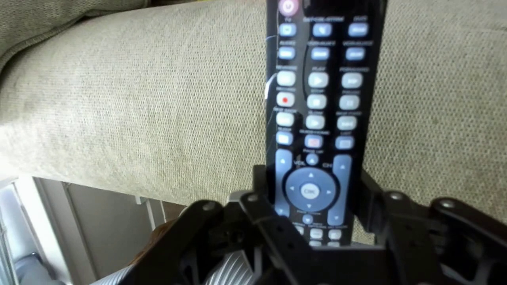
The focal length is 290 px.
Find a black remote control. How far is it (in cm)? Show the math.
Location: (324, 32)
Endpoints: (266, 121), (367, 123)
Span in the image = sqrt((367 - 266)^2 + (123 - 121)^2) = 101 px
Physical span ≈ 4.7 cm
Distance from the camera = focal length * physical span / span in the image = 290 * 4.7 / 101 = 13.5 cm
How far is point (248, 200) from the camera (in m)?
0.122
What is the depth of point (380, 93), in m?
0.243
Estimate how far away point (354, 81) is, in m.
0.128
